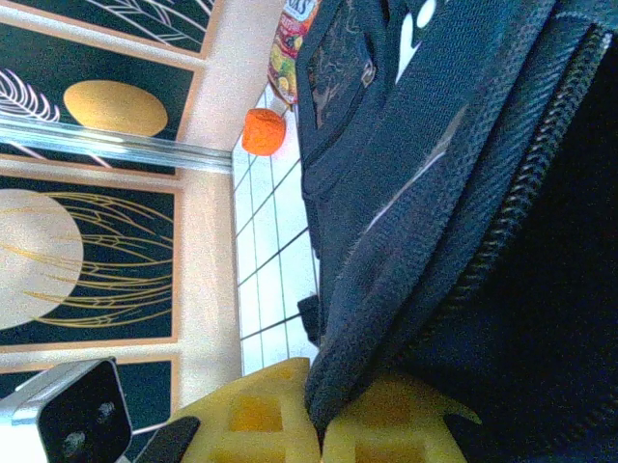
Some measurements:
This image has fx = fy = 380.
Prompt: Quick one: depth of the dark zip track at pixel <502, 242>? Measure in centimeters.
Response: 5.6 cm

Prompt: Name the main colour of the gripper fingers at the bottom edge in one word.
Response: Yellow

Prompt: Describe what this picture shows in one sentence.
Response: A gripper holds the edge of an open dark fabric bag with a zip, beside a white tiled surface with a small orange object on it and framed, patterned artwork on the wall.

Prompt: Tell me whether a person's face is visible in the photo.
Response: No, there is no person's face in view.

Prompt: Let me know the depth of point <307, 241>. Measure in centimeters.
Response: 48.2 cm

Prompt: Estimate the camera's range to point <165, 414>. Measure in centimeters.
Response: 67.6 cm

Prompt: Work out how far point <472, 418> is from the camera's viewpoint. Measure in centimeters.
Response: 6.2 cm

